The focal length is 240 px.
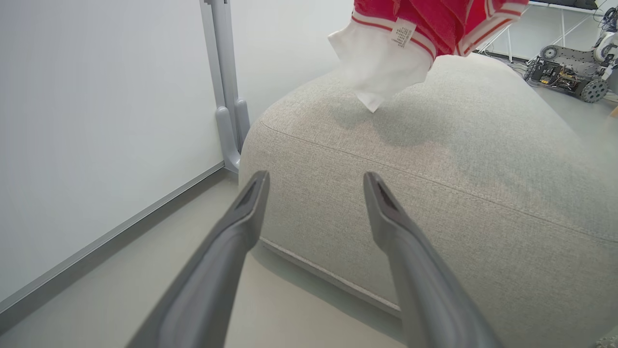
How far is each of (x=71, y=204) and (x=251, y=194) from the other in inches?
18.76

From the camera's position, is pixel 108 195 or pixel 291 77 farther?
pixel 291 77

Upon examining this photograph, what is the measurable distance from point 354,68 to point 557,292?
0.34 meters

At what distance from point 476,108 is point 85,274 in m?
0.78

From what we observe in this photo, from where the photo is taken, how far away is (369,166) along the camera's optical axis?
0.948ft

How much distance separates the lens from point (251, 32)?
59.4cm

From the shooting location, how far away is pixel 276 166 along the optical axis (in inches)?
13.23

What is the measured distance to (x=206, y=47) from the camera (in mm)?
506

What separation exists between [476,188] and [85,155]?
22.37 inches

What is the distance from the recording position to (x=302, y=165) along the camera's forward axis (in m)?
0.32

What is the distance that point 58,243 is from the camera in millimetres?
376

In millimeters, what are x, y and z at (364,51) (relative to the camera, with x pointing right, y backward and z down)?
(70, -302, -148)

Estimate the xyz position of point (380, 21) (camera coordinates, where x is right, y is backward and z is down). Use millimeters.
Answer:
(84, -279, -173)

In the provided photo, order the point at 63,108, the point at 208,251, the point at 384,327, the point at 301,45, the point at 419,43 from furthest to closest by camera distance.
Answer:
the point at 301,45 → the point at 384,327 → the point at 63,108 → the point at 419,43 → the point at 208,251

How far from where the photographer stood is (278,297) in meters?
0.46

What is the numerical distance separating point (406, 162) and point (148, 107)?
463mm

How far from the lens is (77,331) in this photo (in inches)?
14.55

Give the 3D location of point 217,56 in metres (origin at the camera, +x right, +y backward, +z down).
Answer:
(-0.219, -0.555, -0.263)

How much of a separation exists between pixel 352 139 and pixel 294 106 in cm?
11.8

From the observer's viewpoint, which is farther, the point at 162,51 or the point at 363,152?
the point at 162,51

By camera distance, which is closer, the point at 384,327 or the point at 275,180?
the point at 275,180

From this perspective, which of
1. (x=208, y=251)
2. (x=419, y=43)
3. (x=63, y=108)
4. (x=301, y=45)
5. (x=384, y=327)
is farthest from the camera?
(x=301, y=45)

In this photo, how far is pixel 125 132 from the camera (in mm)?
418
